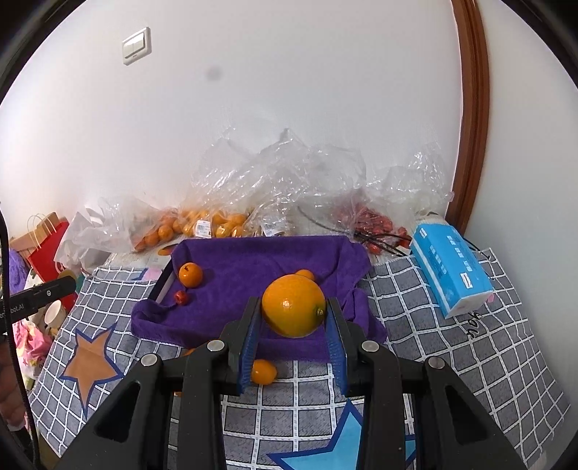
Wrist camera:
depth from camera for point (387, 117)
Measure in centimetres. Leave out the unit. 41
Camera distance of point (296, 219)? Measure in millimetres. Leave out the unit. 417
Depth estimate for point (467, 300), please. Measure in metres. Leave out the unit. 0.22
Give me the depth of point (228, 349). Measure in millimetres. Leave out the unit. 72
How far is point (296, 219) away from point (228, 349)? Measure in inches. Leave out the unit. 14
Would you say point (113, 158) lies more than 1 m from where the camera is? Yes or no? No
